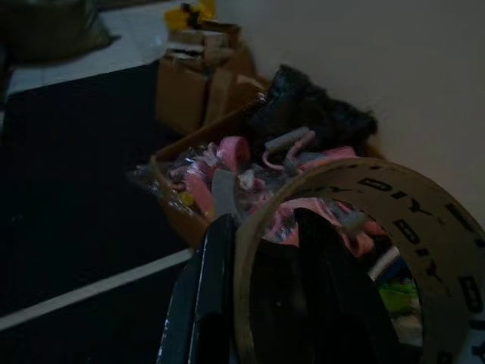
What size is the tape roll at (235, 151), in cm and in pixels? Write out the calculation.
Real span ~ 7.7 cm
Opposite edges: (223, 138), (245, 162)
Span in the image = sqrt((245 - 223)**2 + (162 - 138)**2) = 33 px
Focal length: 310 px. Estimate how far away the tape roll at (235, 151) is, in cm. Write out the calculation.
Depth = focal length * real span / span in the image = 310 * 7.7 / 33 = 72.3 cm
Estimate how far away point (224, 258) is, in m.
0.07
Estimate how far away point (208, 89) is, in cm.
104.1
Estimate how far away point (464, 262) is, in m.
0.09
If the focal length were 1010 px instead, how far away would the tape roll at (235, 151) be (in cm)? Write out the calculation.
Depth = focal length * real span / span in the image = 1010 * 7.7 / 33 = 235.7 cm
